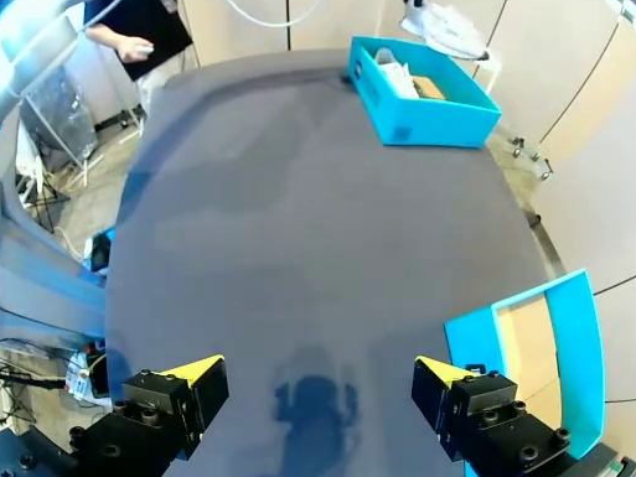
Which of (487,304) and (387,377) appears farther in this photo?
(487,304)

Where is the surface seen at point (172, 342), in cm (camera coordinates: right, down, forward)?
(-25.2, 17.2, 37.3)

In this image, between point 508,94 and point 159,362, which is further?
point 508,94

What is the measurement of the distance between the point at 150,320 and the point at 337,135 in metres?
0.56

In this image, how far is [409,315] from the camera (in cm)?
40.5

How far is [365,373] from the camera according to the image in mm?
364

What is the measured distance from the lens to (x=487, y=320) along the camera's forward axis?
28.0 cm

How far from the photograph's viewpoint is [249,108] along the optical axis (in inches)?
24.83

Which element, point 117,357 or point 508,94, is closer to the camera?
point 117,357

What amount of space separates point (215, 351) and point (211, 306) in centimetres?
7.6

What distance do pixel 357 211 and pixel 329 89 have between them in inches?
16.87

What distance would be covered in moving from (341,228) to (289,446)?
38.6 cm

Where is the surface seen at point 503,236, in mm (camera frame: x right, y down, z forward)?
(417, -17, 481)

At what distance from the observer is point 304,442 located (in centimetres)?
31.1

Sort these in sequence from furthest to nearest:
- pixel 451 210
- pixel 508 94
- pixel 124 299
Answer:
pixel 508 94 > pixel 451 210 > pixel 124 299

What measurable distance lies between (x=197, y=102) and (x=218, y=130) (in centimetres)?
19.7

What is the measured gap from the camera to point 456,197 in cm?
51.7

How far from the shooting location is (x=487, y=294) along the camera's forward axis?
1.385 feet

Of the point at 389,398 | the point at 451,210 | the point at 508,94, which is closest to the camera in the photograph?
the point at 389,398

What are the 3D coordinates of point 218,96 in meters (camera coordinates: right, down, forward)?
(-0.297, -0.440, 0.669)

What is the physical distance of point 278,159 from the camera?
0.54 metres

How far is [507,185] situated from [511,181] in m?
1.47

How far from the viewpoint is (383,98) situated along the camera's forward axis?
0.51 m
